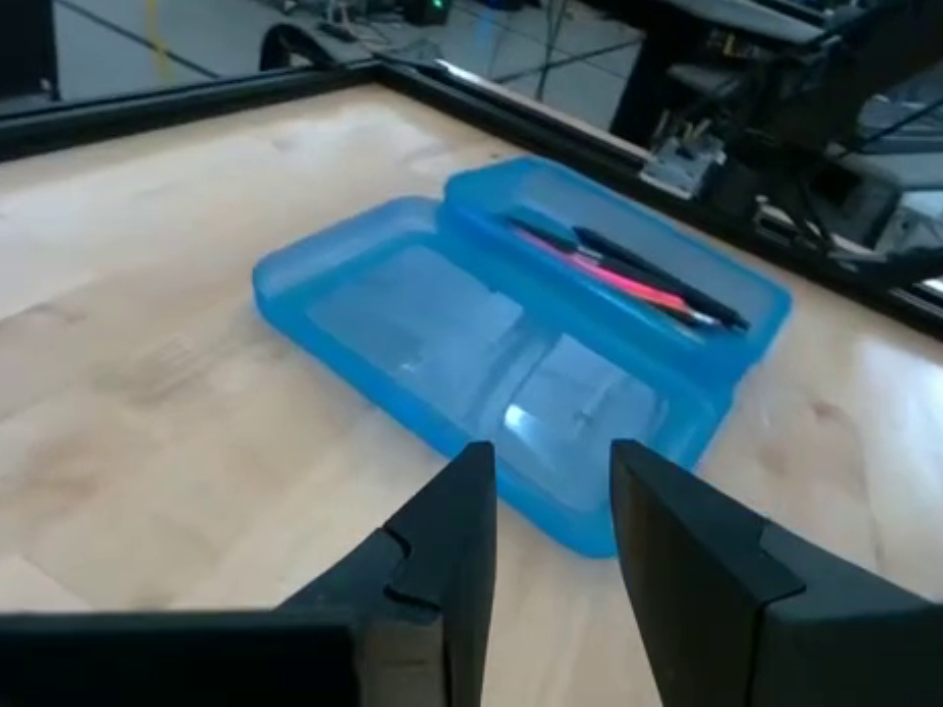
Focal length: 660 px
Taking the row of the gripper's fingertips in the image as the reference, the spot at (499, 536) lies below it.
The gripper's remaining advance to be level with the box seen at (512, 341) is 24.1 centimetres.
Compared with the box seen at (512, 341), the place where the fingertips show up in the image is lower.
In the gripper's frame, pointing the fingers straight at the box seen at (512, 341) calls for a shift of 0.3 centimetres right and 6.3 centimetres down.
